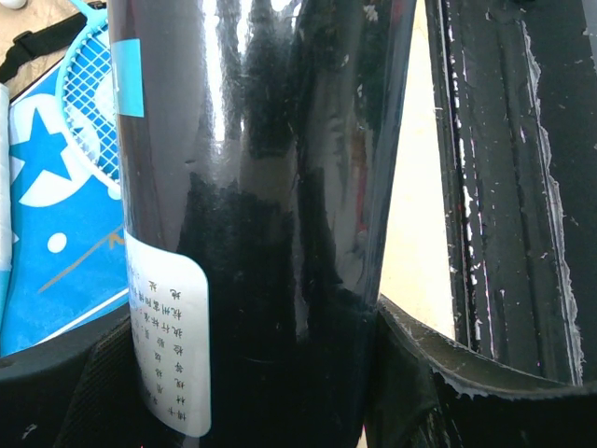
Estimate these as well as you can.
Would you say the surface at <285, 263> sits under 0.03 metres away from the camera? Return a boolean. false
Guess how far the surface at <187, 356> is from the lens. 8.0 centimetres
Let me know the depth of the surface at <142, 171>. 7.3 centimetres
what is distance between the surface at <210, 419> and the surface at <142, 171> 5.3 centimetres
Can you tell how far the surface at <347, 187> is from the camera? 7.3 centimetres
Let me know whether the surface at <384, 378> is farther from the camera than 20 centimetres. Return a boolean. false
